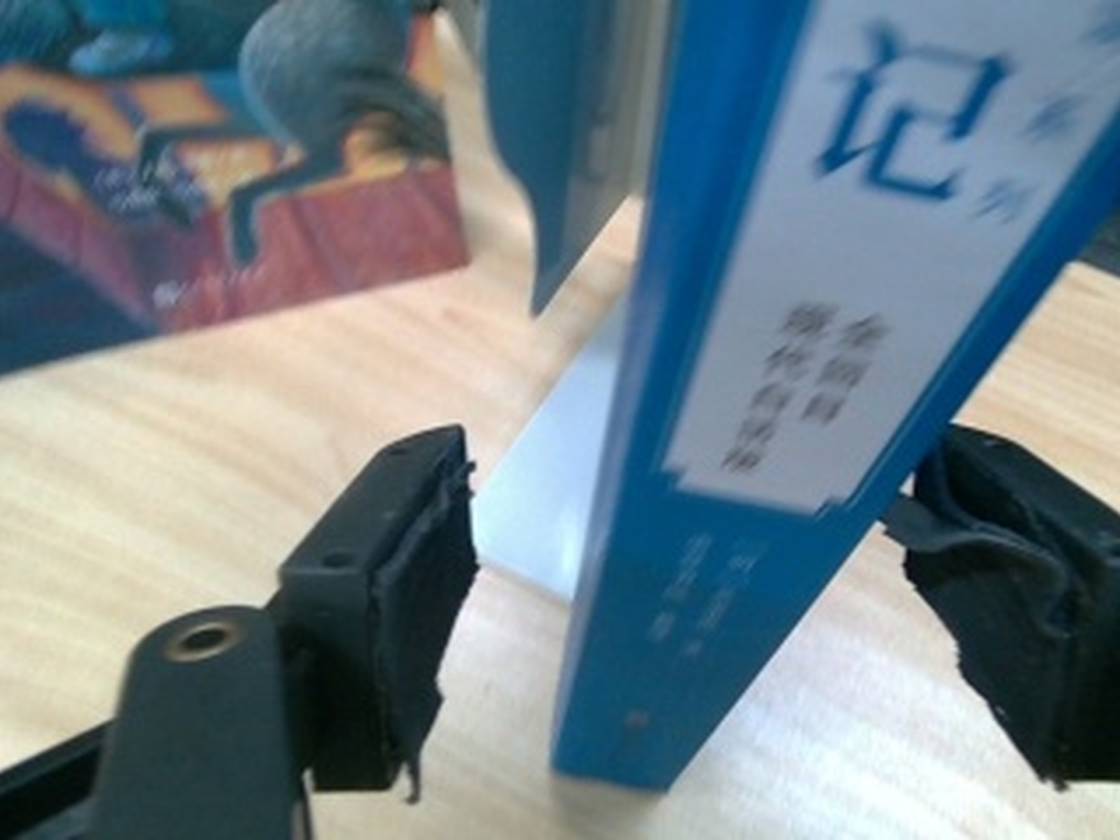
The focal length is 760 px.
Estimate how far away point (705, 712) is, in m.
0.130
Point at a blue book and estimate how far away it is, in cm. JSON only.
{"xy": [911, 141], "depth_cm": 4.9}
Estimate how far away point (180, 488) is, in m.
0.205
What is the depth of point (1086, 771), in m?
0.074
